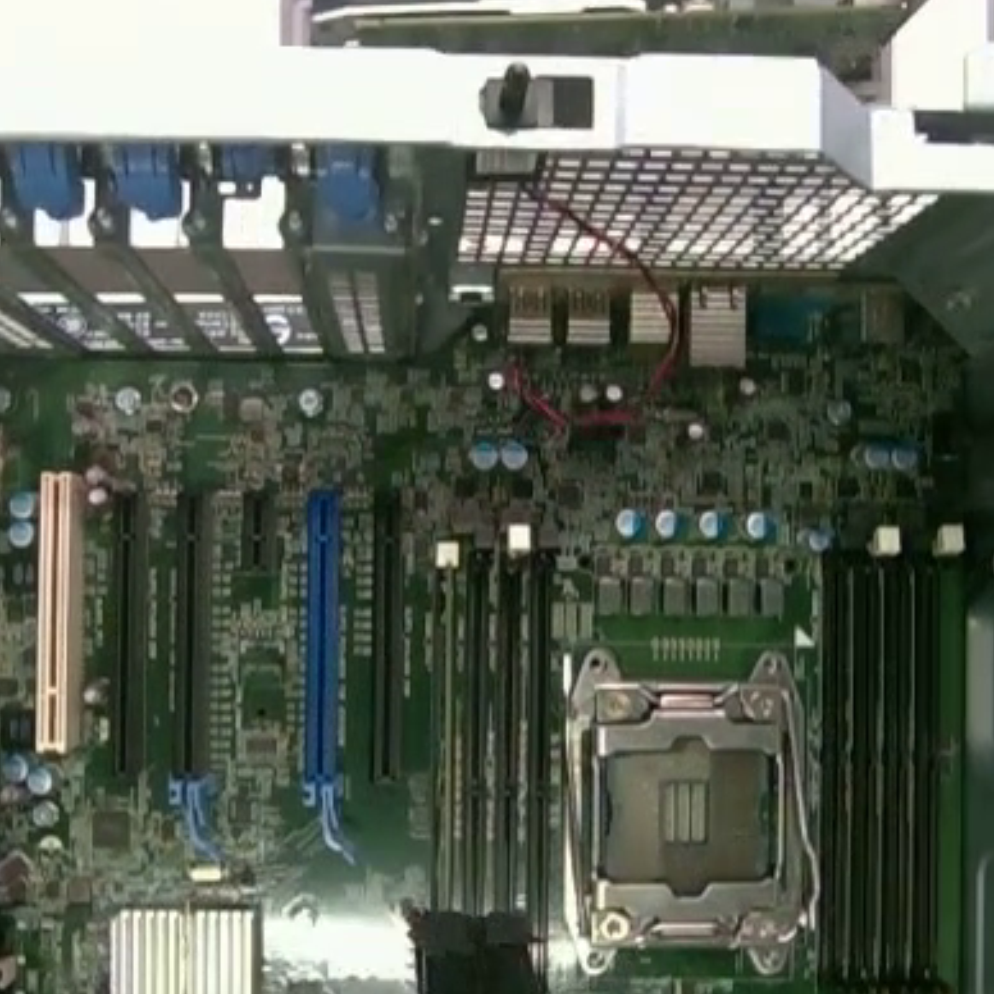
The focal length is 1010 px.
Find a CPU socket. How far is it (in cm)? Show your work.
Position in the image: (690, 769)
Opposite edges: (692, 682), (692, 946)
Size in the image = 946 - 682 = 264 px
Actual size ≈ 8.3 cm
Distance = focal length * actual size / size in the image = 1010 * 8.3 / 264 = 31.8 cm
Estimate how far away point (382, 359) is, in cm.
32.5
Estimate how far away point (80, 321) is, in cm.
28.2
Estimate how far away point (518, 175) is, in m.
0.195
